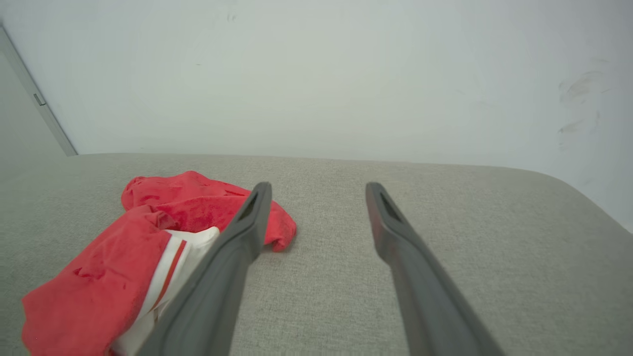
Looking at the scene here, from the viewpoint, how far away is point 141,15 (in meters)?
0.52

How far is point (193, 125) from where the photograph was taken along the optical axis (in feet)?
2.14

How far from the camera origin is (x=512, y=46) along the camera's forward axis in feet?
1.48

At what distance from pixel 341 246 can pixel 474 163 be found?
491mm

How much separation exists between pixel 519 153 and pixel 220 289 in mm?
709

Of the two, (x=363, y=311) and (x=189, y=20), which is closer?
(x=363, y=311)

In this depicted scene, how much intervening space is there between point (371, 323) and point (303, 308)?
5.8 centimetres

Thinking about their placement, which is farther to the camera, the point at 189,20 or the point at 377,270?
the point at 189,20

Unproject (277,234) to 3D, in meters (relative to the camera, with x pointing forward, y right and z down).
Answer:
(0.249, -0.039, 0.060)

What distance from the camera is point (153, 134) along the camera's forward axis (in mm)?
688

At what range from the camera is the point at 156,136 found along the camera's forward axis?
2.265ft

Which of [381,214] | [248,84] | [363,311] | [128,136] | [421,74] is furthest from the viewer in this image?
[128,136]

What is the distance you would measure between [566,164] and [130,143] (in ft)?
3.86

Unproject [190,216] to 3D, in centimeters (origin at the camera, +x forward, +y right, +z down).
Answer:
(26.2, -13.6, 4.4)

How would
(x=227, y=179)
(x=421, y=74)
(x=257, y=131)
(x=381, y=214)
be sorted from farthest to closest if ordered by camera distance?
(x=257, y=131)
(x=421, y=74)
(x=227, y=179)
(x=381, y=214)

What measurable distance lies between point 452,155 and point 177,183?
58.6cm

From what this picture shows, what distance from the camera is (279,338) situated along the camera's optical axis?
19.4cm

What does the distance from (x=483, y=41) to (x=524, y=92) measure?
0.476ft

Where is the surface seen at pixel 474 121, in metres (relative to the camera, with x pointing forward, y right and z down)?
(0.534, 0.356, -0.122)

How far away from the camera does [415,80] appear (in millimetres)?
511

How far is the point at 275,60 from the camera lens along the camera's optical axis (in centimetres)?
53.2

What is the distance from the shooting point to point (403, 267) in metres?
0.07

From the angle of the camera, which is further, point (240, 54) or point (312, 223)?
point (240, 54)
